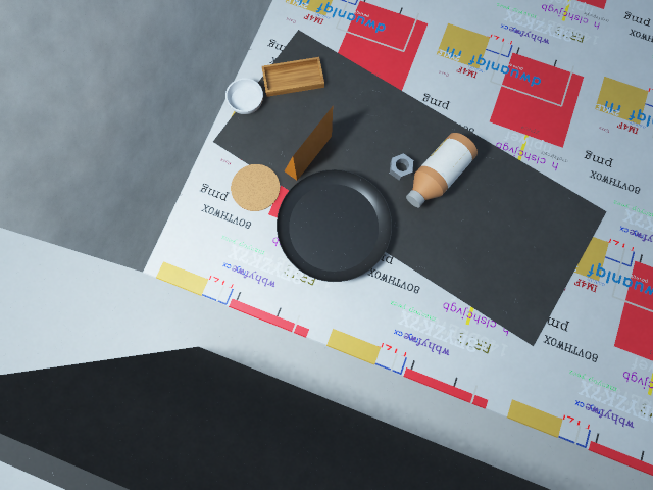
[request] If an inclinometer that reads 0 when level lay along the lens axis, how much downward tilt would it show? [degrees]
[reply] 79
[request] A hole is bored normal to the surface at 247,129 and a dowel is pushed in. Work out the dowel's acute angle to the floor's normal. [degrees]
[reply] 0
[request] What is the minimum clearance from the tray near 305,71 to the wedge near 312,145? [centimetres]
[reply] 8.0
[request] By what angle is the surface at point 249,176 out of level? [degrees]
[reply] 0
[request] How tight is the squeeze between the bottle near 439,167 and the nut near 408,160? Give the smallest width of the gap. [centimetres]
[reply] 0.7
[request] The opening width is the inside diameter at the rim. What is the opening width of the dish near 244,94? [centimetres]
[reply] 6.3
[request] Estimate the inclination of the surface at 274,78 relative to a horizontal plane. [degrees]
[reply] 0
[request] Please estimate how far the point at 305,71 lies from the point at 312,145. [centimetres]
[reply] 18.6
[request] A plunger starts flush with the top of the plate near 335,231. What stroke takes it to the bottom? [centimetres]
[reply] 1.9
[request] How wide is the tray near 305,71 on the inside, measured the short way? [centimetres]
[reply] 4.7
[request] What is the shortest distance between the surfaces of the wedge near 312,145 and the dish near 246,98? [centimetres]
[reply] 11.0
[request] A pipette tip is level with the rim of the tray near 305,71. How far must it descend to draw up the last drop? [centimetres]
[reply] 1.1
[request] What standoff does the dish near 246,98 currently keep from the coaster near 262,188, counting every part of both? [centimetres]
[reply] 9.7
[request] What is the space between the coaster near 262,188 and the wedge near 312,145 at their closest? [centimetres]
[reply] 1.6
